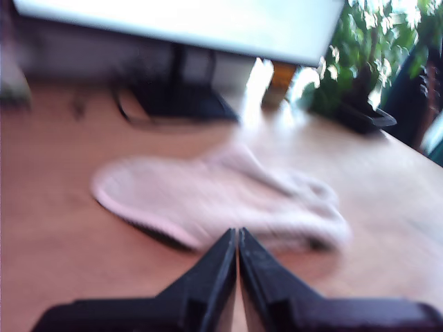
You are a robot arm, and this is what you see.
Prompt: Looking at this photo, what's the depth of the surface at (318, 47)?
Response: about 0.620 m

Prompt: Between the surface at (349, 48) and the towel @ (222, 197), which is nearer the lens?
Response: the towel @ (222, 197)

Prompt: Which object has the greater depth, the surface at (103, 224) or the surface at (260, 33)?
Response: the surface at (260, 33)

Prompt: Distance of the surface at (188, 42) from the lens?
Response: about 0.482 m

